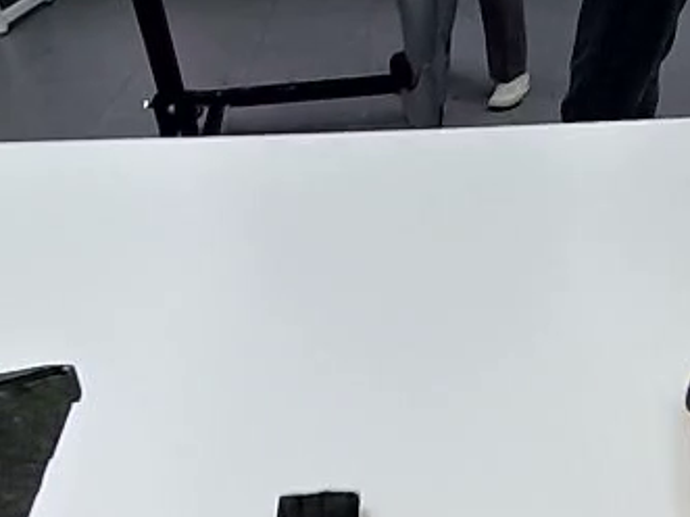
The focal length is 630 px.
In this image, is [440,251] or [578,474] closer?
[578,474]

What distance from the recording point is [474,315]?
0.26 m

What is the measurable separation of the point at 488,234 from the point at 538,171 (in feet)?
0.24

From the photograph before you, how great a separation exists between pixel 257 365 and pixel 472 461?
0.09 m

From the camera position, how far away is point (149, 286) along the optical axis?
298 mm

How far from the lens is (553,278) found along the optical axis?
0.28 metres

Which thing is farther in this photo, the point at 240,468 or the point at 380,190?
the point at 380,190

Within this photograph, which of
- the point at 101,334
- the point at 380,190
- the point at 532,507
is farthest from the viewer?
the point at 380,190

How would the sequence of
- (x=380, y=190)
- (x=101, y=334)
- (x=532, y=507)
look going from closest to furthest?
(x=532, y=507) < (x=101, y=334) < (x=380, y=190)

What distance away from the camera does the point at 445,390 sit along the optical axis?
9.00 inches

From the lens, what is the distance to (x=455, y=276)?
0.943 feet

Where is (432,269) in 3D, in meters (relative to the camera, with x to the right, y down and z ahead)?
(0.041, 0.005, 0.293)

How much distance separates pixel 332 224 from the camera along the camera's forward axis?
33.2cm

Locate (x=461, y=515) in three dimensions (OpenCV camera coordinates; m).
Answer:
(0.036, 0.079, 0.183)

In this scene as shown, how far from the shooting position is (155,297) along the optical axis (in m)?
0.29

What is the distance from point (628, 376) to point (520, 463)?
6.2cm

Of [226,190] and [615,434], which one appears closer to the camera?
[615,434]

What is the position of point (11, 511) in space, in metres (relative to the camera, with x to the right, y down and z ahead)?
(-0.043, 0.033, 0.081)

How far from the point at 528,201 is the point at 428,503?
197 millimetres

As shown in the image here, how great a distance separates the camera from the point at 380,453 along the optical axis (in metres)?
0.21

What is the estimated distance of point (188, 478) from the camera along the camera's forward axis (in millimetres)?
205

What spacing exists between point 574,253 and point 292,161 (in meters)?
0.18

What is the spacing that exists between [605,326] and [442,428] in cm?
8.9
